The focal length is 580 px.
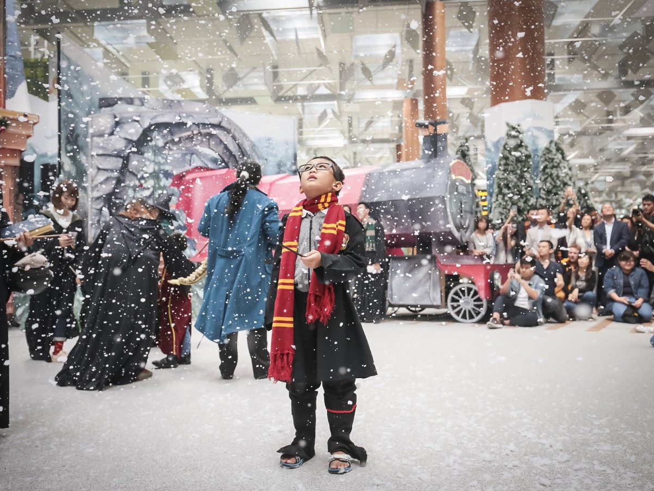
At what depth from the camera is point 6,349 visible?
305 centimetres

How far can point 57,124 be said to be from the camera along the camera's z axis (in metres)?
9.13

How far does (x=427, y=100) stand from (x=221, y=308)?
9.95 m

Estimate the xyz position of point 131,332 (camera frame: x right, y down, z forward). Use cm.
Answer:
(-150, 67, 443)

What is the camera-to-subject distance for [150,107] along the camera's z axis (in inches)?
354

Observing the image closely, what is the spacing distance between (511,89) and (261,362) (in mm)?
9049

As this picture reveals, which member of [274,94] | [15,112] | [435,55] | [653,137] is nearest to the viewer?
[15,112]

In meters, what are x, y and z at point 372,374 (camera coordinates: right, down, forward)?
(0.20, 0.56, 2.50)

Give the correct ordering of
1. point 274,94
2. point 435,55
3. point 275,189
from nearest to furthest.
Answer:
point 275,189, point 435,55, point 274,94

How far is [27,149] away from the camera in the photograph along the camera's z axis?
907cm

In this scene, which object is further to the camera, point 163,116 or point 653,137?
point 653,137

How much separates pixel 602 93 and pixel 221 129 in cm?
1405

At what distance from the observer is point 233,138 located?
32.4ft

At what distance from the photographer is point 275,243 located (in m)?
4.51

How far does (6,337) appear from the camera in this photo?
10.0ft

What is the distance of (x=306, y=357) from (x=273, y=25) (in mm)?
12122

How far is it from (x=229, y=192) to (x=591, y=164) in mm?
28743

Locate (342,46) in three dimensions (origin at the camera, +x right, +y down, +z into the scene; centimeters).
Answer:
(40, -510, 1477)

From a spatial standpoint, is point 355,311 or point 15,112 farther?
point 15,112

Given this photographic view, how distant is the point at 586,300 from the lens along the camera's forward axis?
28.8 ft

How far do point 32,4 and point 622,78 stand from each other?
15907 mm

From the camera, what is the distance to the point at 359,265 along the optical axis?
102 inches

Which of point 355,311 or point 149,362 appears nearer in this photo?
point 355,311
